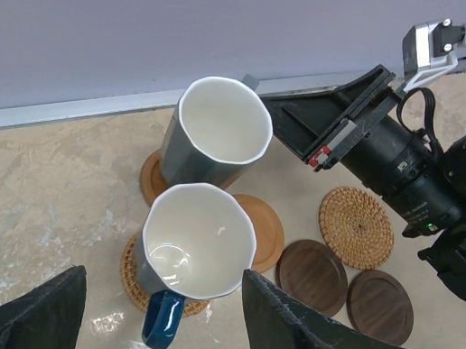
the orange coaster at 268,227 camera range: 396 millimeters
forward reach from the jaw tips to the woven coaster at 354,221: 206 millimeters
the woven coaster at 354,221 left/right of gripper: right
